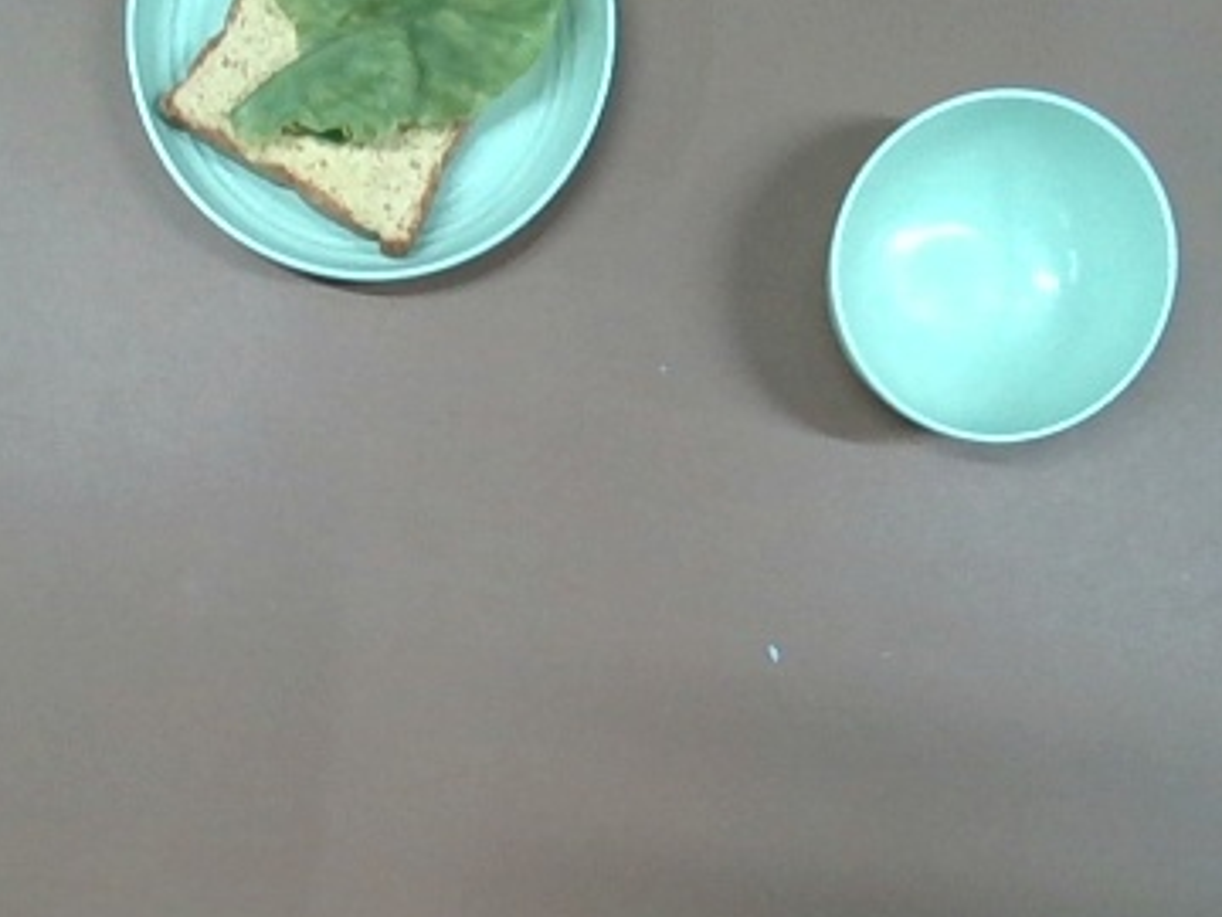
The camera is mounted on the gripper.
Query: check: width of the green bowl < 20 centimetres?
Result: yes
Query: From this vantage point, how far off is the green bowl (centimetres)? Spell it out.
Result: fifty-four centimetres
